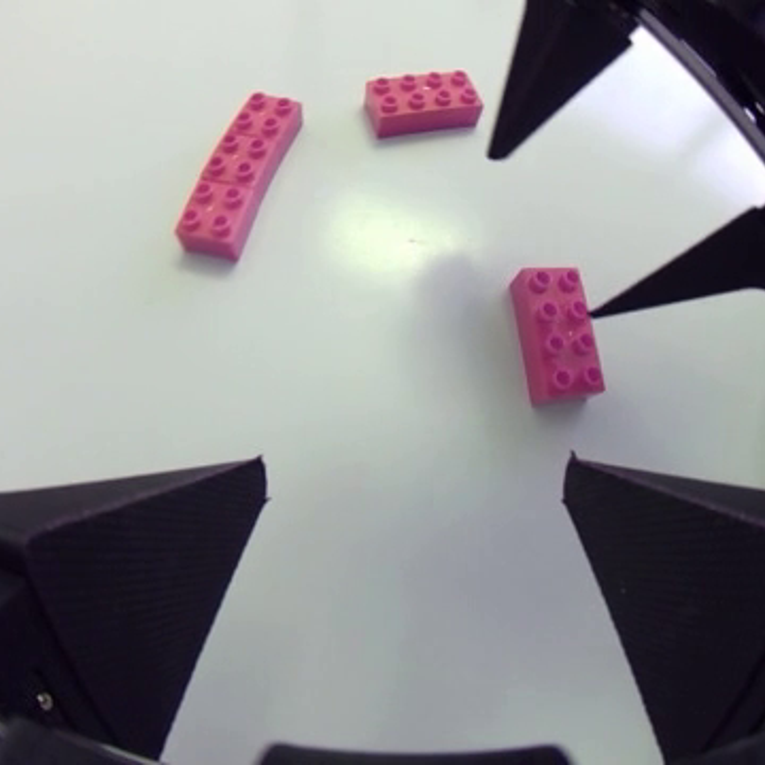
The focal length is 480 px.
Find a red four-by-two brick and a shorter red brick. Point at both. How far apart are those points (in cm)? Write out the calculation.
Red four-by-two brick: pixel (555, 334), depth ≈ 21.1 cm
Shorter red brick: pixel (423, 98), depth ≈ 24.3 cm
Difference across the image ≈ 14.4 cm
Depth difference = 24.3 - 21.1 = 3.2 cm
Straight-line distance = sqrt(difference across the image^2 + depth difference^2) = sqrt(14.4^2 + 3.2^2) = 14.8 cm
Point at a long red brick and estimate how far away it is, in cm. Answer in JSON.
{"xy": [239, 175], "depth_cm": 21.4}
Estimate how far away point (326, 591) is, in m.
0.187
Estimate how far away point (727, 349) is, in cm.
25.1
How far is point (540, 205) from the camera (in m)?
0.259
